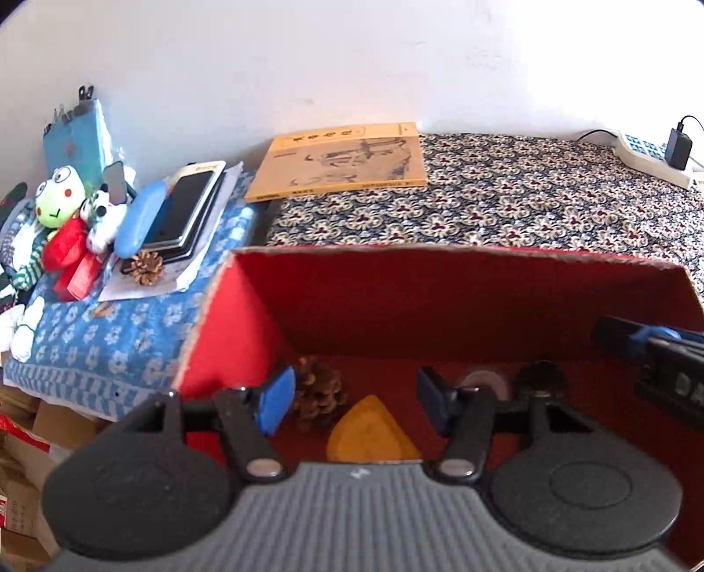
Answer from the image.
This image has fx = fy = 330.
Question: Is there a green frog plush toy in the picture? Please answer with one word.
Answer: Yes

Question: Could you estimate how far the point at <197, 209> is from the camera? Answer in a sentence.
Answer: By my estimate, the point at <197, 209> is 42.9 centimetres from the camera.

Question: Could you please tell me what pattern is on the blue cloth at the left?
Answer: White flowers on blue

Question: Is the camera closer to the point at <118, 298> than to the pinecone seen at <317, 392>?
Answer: nope

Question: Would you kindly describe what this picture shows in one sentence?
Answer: A black gripper reaches over an open red box holding a pinecone, a yellow-orange object and other items, with plush toys and a pile of items on a blue cloth to the left and a patterned cloth surface behind.

